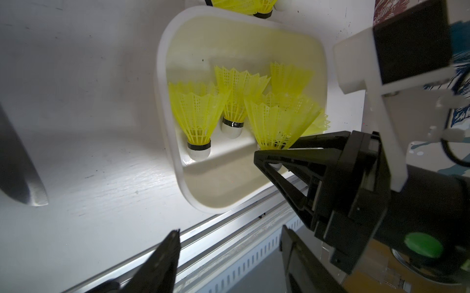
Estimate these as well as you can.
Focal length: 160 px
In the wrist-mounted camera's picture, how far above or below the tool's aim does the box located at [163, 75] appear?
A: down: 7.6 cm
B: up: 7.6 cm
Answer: B
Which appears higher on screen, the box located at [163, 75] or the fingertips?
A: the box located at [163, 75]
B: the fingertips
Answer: A
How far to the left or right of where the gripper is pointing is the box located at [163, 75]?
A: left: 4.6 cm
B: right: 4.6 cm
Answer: A
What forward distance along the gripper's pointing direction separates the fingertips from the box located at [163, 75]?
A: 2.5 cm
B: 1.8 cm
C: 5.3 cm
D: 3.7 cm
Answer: C
